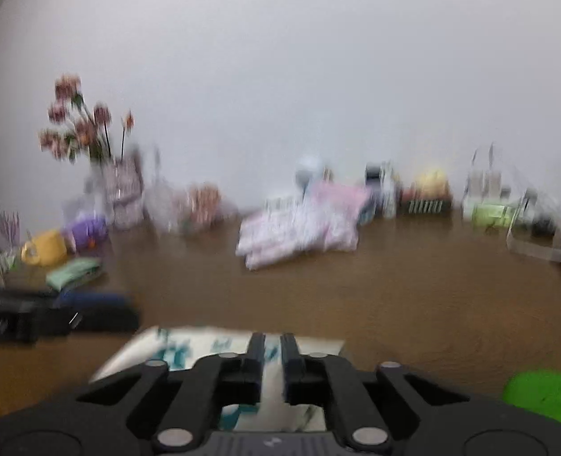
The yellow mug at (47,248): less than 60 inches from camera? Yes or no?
yes
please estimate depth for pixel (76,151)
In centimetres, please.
~99.4 centimetres
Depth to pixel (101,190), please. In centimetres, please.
~101.9 centimetres
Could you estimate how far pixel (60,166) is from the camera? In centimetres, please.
~138.3 centimetres
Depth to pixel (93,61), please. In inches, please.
~42.7 inches
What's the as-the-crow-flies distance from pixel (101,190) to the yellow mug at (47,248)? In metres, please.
~0.307 metres
